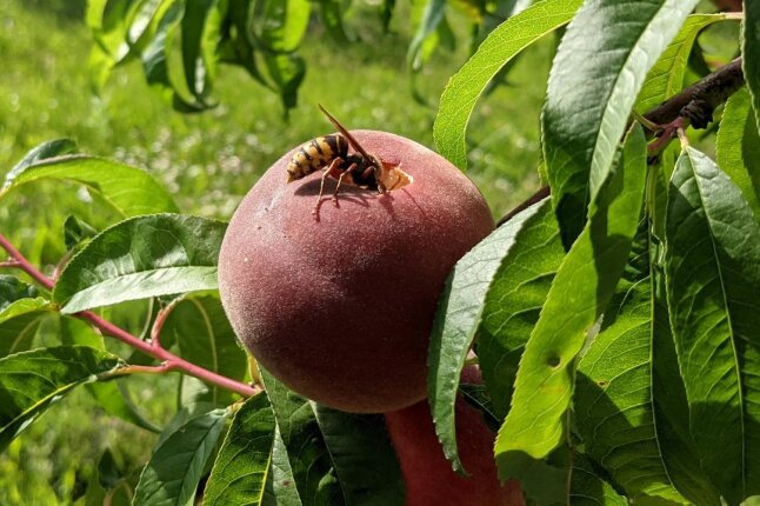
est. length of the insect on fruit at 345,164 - 0.030 m.
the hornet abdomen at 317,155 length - 0.016 m.
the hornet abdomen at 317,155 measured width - 0.007 m.
